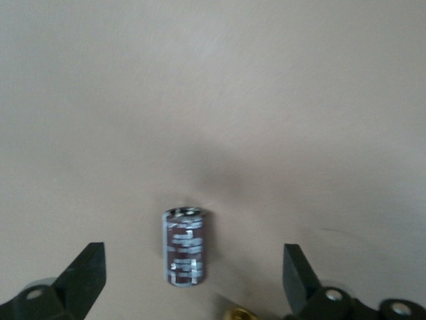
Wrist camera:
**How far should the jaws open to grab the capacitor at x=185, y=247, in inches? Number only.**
1.1

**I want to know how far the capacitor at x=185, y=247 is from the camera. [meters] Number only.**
0.200

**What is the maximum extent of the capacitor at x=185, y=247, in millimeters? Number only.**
51

